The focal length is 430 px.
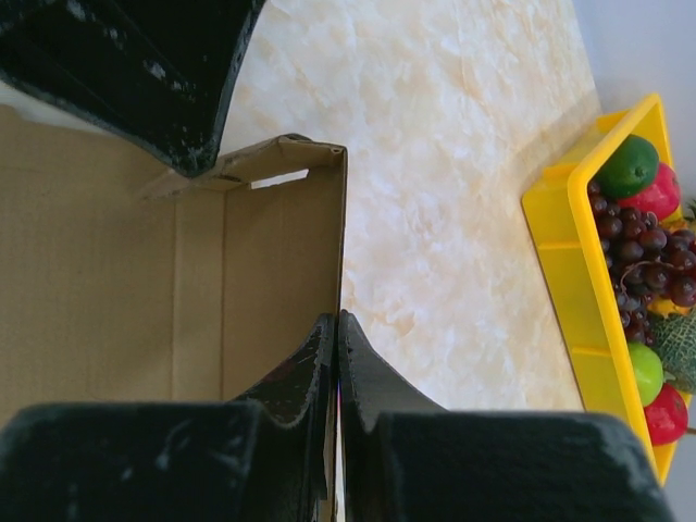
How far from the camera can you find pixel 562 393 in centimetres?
44.9

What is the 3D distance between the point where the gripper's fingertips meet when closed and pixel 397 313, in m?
0.153

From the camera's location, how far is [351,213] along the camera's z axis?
0.892 feet

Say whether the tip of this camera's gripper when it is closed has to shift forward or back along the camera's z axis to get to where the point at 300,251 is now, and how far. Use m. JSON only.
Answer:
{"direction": "forward", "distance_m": 0.019}

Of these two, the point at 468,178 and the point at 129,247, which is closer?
the point at 129,247

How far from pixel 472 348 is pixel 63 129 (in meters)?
0.308

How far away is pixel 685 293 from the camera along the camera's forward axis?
376mm

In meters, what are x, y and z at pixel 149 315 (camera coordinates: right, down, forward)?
(-0.091, 0.024, 0.194)

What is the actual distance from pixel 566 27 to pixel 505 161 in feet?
0.695

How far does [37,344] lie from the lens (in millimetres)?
169

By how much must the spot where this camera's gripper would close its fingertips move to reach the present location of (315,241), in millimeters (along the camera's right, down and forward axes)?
(-8, -29, 13)

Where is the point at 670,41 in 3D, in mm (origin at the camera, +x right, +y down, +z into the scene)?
(349, -241, 456)

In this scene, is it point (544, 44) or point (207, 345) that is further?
point (544, 44)

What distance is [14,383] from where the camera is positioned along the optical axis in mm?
165

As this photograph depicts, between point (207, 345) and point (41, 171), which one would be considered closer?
point (41, 171)

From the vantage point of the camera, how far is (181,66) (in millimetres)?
113

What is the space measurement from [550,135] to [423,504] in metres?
0.482

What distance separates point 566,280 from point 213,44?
1.266 feet

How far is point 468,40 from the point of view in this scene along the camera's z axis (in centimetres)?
35.2

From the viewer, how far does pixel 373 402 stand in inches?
2.97

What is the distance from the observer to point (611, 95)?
1.708 feet

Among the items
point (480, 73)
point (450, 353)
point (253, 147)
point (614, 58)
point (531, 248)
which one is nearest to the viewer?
point (253, 147)

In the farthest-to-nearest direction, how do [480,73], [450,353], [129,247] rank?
[480,73] → [450,353] → [129,247]

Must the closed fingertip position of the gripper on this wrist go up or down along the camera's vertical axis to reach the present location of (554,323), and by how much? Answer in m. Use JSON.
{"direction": "down", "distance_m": 0.041}

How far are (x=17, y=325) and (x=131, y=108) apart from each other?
10.8cm

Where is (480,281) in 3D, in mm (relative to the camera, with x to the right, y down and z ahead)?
(111, 14, 358)

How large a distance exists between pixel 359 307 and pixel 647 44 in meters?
0.468
